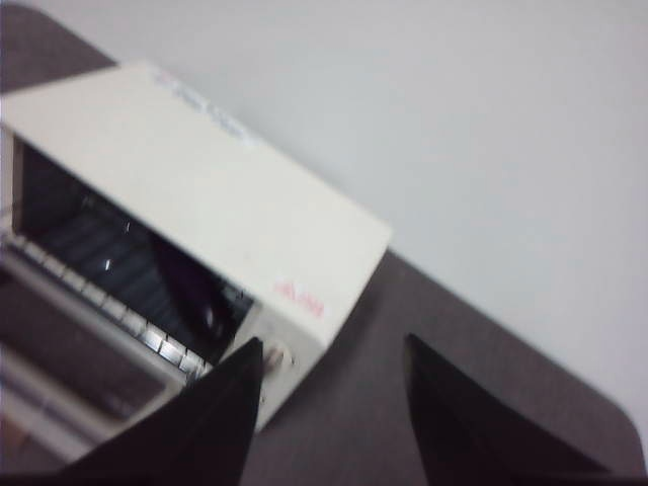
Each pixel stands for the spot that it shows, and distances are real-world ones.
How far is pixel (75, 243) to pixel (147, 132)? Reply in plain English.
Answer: The distance is about 16.6 cm.
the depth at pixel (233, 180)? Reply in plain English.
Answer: Close to 46.2 cm.
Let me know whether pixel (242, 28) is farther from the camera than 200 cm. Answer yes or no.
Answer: no
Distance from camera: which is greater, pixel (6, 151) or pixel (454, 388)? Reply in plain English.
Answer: Pixel (6, 151) is the more distant one.
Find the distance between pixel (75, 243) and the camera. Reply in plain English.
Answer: Its depth is about 51.8 cm.
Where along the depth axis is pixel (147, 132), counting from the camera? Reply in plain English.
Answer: Close to 45.6 cm.
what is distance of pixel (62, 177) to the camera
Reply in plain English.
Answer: About 48.9 cm.
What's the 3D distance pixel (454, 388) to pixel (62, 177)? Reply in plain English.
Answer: Roughly 51.5 cm in a straight line.
